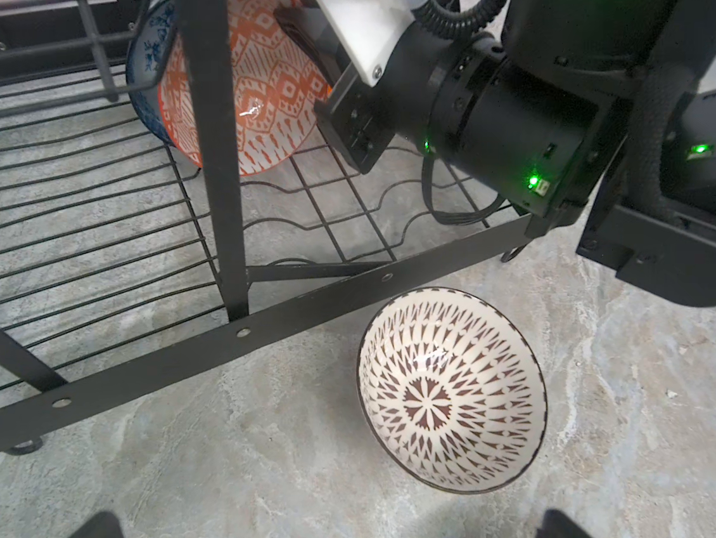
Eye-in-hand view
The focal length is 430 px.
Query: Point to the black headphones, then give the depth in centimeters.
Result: This photo doesn't show any black headphones.
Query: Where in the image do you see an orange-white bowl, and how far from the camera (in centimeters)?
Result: (278, 96), 29.9 centimeters
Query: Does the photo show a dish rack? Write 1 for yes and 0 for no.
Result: 1
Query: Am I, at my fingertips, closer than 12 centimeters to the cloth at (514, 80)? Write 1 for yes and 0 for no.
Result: I don't see any cloth in this image.
